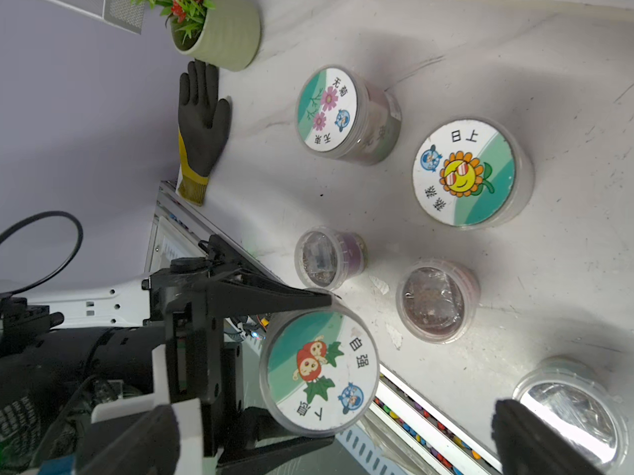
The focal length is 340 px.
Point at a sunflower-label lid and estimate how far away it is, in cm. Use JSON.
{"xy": [463, 173], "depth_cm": 25.5}
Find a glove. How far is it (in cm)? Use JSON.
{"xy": [204, 110], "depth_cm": 57.0}
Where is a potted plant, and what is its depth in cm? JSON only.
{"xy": [210, 17], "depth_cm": 43.3}
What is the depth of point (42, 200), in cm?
58.7
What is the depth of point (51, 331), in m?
0.238
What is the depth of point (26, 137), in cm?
53.2
